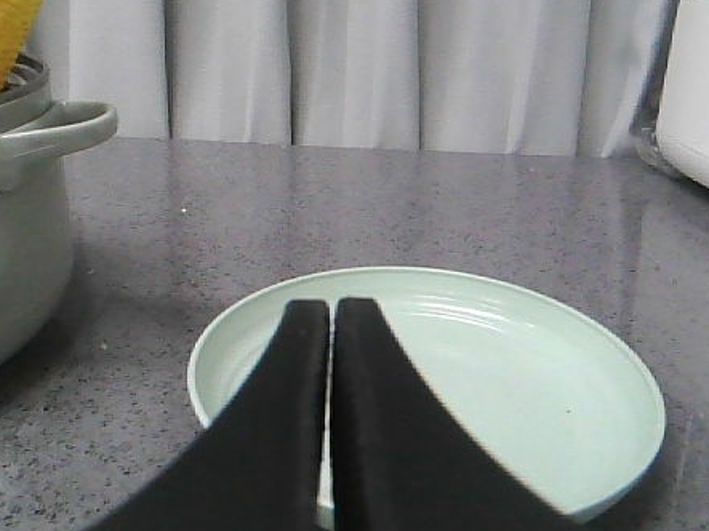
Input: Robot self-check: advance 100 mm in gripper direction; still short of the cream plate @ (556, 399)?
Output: Yes
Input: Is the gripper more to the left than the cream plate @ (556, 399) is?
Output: Yes
